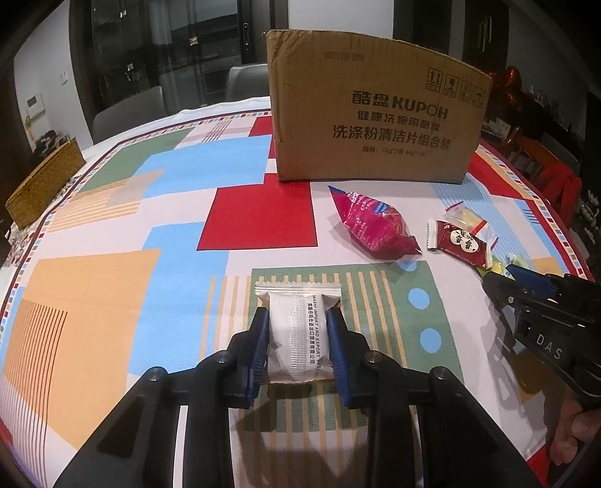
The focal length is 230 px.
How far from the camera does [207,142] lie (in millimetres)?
326

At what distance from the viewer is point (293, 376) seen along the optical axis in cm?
9.4

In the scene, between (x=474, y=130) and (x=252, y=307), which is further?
(x=474, y=130)

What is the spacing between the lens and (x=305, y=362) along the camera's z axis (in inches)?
3.71

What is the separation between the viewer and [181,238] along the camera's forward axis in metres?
0.18

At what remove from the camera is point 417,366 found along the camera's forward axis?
11.3cm

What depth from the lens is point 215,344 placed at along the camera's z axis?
0.13 meters

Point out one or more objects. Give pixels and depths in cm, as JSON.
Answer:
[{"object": "silver packet", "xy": [299, 332], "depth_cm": 10.3}]

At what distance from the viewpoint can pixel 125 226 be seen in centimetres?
20.0

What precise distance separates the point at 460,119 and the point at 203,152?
13.36 inches

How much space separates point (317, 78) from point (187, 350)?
0.22m

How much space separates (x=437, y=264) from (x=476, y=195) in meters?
0.16

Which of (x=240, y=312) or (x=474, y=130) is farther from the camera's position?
(x=474, y=130)

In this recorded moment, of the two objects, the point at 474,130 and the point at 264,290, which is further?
the point at 474,130

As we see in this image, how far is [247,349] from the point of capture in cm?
8.0

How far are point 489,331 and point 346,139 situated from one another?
7.97 inches

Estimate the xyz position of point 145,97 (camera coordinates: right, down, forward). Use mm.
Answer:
(-560, -578, 558)

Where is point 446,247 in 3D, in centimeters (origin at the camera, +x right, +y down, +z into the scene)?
(12.1, -0.7, 16.0)
